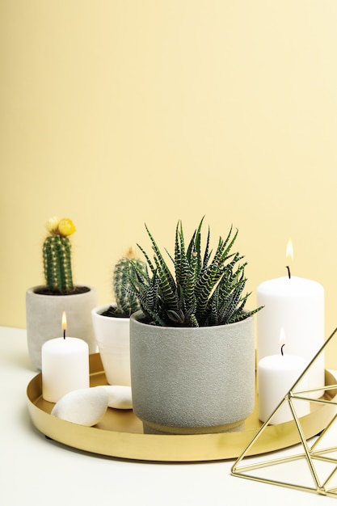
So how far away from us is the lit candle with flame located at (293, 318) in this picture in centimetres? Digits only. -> 109
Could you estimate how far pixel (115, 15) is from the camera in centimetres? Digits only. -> 142
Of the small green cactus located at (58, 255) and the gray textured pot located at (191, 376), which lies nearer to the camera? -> gray textured pot
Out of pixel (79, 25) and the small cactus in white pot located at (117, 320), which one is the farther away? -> pixel (79, 25)
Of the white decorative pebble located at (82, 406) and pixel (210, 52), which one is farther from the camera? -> pixel (210, 52)
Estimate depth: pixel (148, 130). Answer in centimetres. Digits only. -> 141
